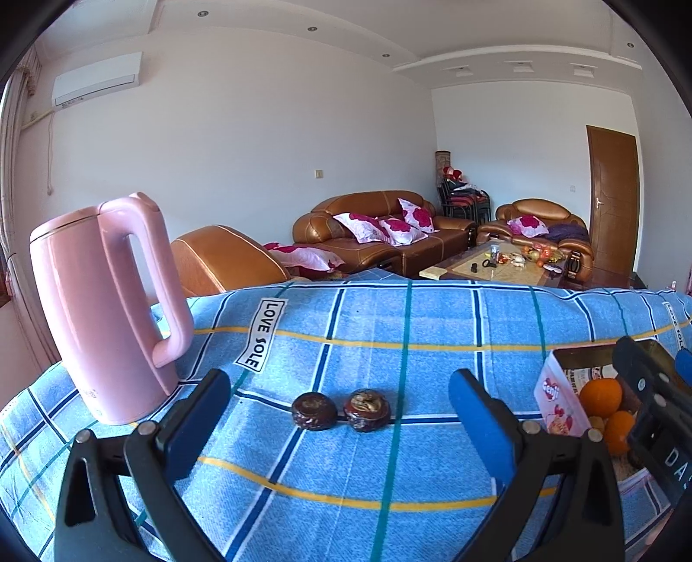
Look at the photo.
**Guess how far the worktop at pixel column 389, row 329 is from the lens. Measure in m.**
Approx. 0.268 m

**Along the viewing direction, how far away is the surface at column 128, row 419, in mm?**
Approx. 189 mm

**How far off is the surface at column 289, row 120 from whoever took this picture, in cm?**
Approx. 212.7 cm

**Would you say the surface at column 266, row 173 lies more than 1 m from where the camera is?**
Yes

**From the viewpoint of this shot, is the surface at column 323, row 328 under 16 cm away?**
No

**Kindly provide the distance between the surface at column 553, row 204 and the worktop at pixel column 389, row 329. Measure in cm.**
Approx. 385.9 cm

